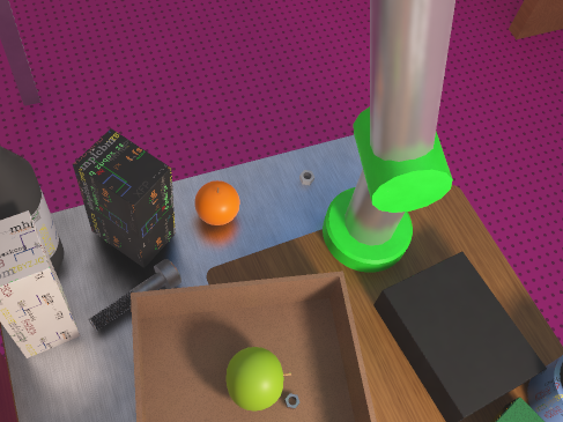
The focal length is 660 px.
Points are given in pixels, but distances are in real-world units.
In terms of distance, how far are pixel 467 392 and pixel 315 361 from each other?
0.187m

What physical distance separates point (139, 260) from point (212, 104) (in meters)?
1.378

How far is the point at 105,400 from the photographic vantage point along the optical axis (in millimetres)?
796

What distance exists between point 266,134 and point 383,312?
4.413ft

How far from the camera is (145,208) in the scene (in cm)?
77.2

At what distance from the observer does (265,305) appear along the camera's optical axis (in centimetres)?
87.3

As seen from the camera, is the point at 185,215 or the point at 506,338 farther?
the point at 185,215

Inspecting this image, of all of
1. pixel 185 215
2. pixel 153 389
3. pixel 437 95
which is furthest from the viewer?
pixel 185 215

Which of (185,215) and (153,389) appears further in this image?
(185,215)

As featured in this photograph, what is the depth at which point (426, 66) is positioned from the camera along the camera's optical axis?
582 mm

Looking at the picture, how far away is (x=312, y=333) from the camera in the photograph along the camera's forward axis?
86.1cm

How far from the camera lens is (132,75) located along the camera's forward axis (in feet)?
7.250

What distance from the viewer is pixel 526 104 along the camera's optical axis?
2336 millimetres

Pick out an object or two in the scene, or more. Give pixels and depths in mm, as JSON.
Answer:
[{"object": "box", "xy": [21, 283], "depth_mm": 655}]

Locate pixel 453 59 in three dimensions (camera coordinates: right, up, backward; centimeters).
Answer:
(62.8, 55.3, -240.7)

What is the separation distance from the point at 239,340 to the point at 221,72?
5.114 feet

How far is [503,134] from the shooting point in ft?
7.402

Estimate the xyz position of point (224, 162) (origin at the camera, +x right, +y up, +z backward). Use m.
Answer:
(-0.178, 0.153, -2.078)
